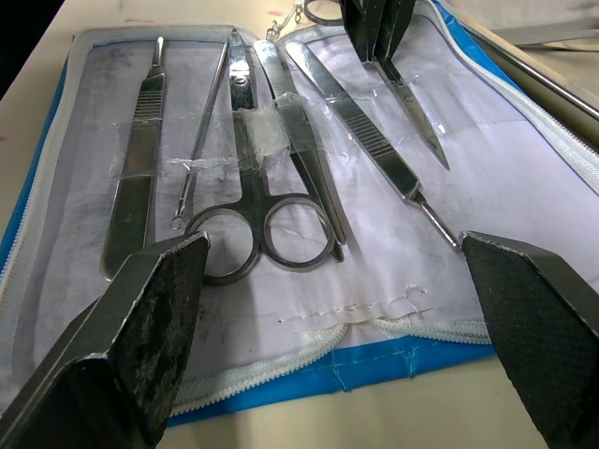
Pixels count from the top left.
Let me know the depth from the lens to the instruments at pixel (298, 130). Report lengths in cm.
The camera is 12.7cm from the instruments at pixel (298, 130).
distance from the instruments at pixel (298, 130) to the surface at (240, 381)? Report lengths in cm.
Looks like 8.3cm.
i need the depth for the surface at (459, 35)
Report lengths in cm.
The camera is 18.0cm from the surface at (459, 35).
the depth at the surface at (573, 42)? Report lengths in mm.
That's 197mm.
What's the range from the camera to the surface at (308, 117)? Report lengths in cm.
Estimated at 13.2cm.
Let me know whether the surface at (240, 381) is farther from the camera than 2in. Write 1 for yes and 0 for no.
1
